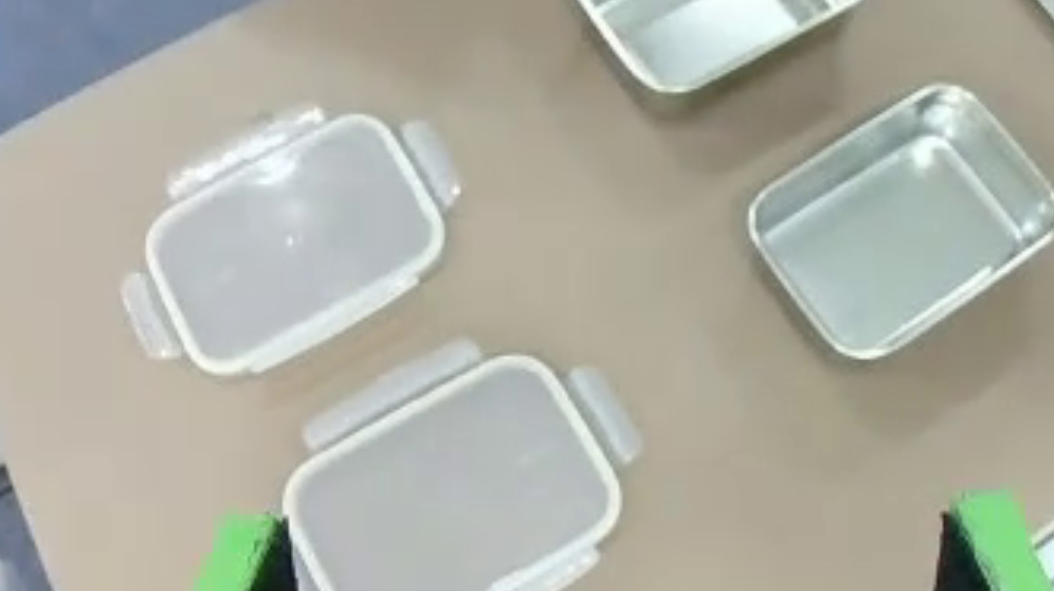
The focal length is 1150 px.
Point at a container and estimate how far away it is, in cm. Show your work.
Position in the image: (925, 204)
Edge pixels: (845, 133), (962, 304)
Apparent size = √((962 − 845)² + (304 − 133)²) = 207 px
Real size ≈ 13.5 cm
Distance from the camera = focal length × real size ÷ apparent size = 1150 × 13.5 ÷ 207 = 75.0 cm
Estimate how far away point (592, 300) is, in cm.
72.8
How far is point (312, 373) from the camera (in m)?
0.71
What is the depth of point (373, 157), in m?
0.76
